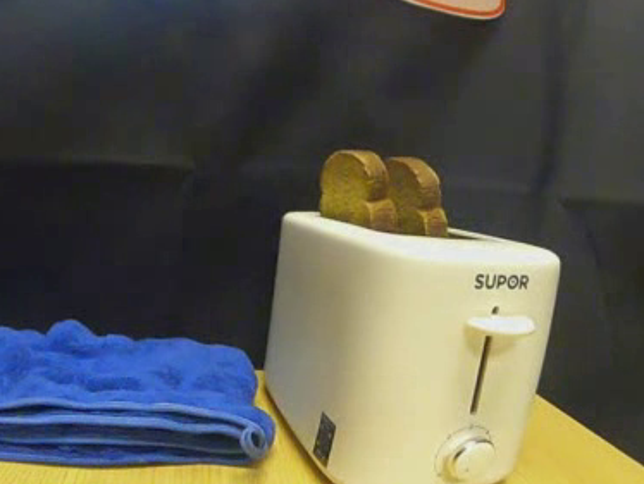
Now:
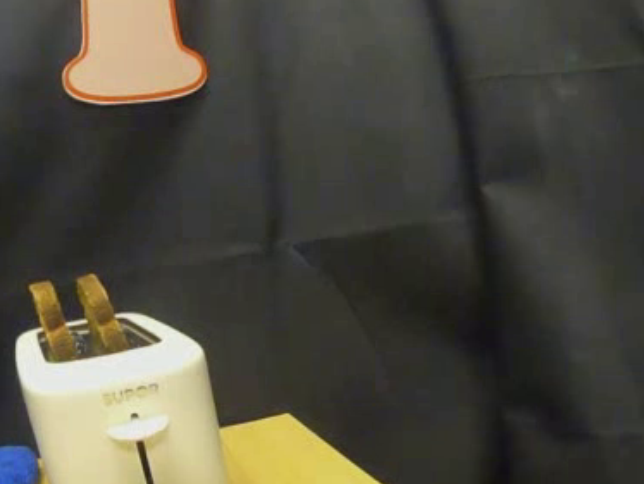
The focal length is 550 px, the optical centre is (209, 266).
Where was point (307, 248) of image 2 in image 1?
[571, 204]
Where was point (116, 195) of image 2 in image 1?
[409, 98]
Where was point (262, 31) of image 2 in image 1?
out of view
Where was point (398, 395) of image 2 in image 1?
[618, 381]
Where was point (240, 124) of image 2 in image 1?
[528, 63]
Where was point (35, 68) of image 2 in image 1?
out of view
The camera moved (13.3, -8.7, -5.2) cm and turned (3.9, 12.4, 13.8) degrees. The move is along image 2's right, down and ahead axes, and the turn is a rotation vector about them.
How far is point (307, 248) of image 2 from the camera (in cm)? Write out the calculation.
Match in image 1: (571, 204)
Lens distortion: too large to triangulate
Depth ≈ 60.2 cm
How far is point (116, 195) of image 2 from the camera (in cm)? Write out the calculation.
Match in image 1: (409, 98)
Lens distortion: too large to triangulate
Depth ≈ 55.3 cm
